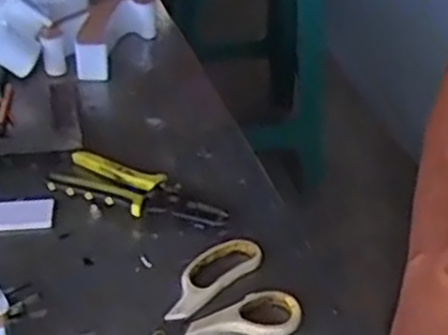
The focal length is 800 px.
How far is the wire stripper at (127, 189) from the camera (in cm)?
70.0
